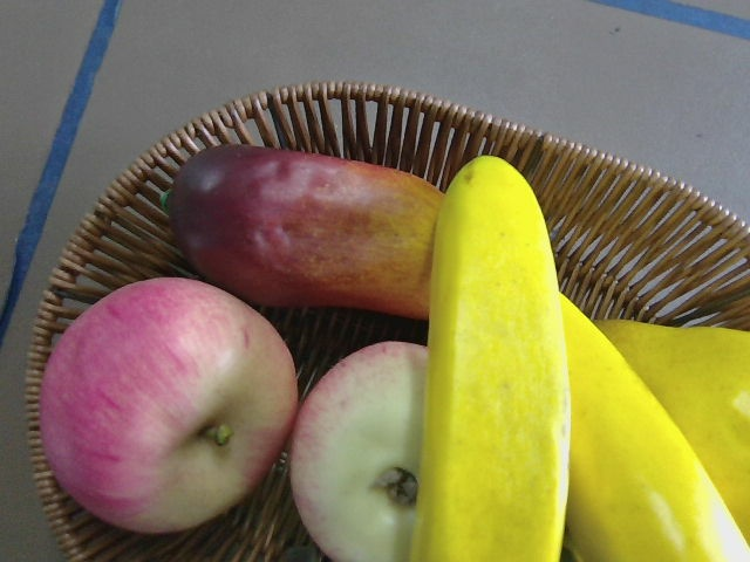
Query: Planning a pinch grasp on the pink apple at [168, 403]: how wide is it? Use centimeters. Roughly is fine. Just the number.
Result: 8
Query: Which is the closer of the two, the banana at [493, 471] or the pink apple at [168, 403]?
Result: banana
